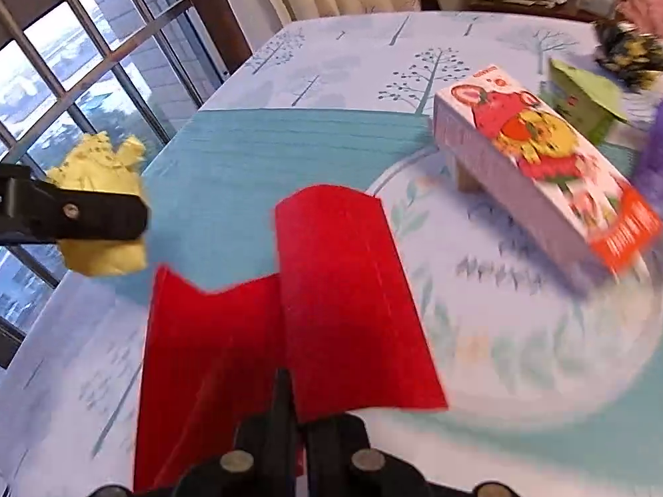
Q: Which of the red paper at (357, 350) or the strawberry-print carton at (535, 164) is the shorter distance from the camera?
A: the red paper
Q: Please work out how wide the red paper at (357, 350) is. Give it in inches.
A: about 1.5in
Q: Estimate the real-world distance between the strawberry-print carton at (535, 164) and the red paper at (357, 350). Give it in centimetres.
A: about 14.0cm
